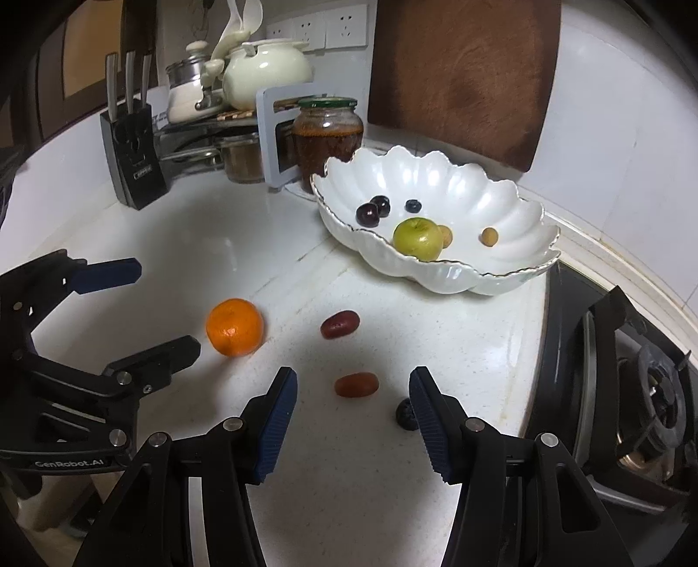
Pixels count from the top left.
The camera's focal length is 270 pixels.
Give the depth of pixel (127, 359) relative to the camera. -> about 8.3cm
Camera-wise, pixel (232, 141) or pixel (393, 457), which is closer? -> pixel (393, 457)
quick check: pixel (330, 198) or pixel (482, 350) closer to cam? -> pixel (482, 350)
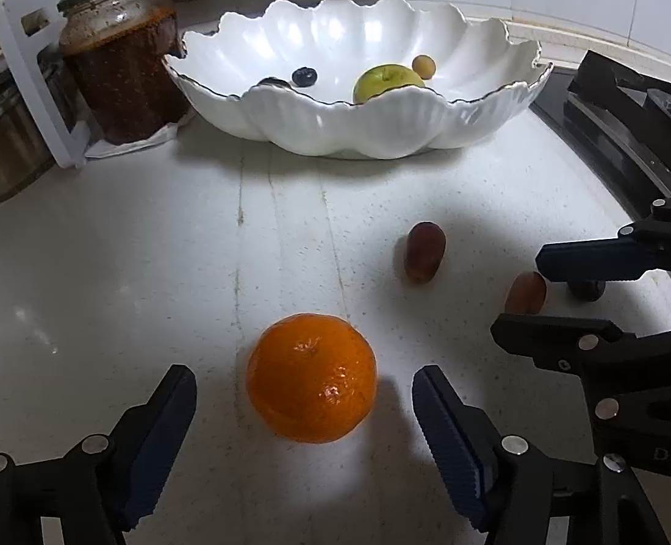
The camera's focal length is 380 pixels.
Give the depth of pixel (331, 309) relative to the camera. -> about 16.7cm
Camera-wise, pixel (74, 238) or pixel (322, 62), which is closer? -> pixel (74, 238)
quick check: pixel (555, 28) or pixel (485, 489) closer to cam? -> pixel (485, 489)
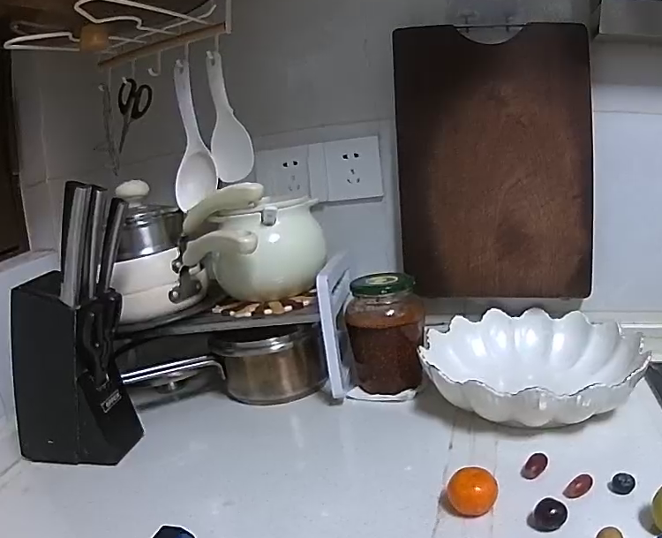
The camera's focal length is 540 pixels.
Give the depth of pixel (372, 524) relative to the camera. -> about 43.6cm
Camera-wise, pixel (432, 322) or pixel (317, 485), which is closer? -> pixel (317, 485)
